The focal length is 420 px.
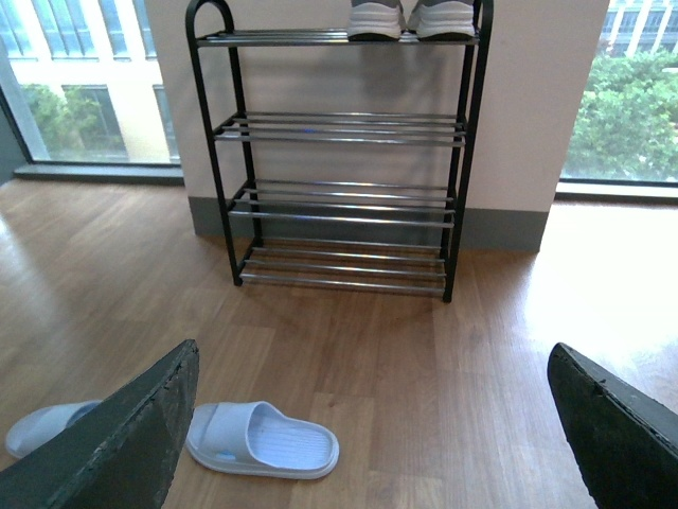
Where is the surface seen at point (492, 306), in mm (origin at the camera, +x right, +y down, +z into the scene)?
(346, 107, 951)

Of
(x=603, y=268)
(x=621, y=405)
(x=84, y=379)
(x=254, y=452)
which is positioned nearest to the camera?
(x=621, y=405)

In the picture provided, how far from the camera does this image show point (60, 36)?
133.6 cm

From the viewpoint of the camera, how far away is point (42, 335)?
910 millimetres

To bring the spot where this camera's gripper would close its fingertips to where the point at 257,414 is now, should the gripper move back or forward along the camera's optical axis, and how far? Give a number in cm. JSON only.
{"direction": "forward", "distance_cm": 58.8}

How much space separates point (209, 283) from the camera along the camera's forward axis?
3.460ft

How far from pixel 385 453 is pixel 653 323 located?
2.154 ft

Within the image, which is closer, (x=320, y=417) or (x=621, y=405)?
(x=621, y=405)

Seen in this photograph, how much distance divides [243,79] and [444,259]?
0.629m

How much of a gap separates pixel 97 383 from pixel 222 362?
23.4 centimetres

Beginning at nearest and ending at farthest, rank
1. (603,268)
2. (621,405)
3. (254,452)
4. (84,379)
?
(621,405) → (254,452) → (84,379) → (603,268)

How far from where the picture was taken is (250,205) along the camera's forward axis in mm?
1089

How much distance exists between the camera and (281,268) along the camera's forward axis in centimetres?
108.5

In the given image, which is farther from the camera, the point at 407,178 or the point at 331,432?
the point at 407,178

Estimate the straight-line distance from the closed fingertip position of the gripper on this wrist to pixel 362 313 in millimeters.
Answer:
857

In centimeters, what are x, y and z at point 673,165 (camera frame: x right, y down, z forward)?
(100.7, -28.2, 125.8)

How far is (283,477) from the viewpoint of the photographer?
2.116 ft

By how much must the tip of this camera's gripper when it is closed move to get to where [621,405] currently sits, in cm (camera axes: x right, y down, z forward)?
(4.4, 0.4, -2.4)

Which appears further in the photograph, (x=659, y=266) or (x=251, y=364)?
(x=659, y=266)

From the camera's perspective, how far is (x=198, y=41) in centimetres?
72.4

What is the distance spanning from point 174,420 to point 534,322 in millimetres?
943

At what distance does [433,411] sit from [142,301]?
707 millimetres

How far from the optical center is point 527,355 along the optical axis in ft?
2.718

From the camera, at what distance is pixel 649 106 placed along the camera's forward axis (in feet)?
3.883

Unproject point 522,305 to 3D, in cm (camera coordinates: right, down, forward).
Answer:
(41.6, 10.5, 95.1)

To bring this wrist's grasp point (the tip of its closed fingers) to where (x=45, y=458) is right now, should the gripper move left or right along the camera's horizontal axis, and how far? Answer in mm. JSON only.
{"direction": "left", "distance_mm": 52}

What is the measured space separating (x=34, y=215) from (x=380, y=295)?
3.939 feet
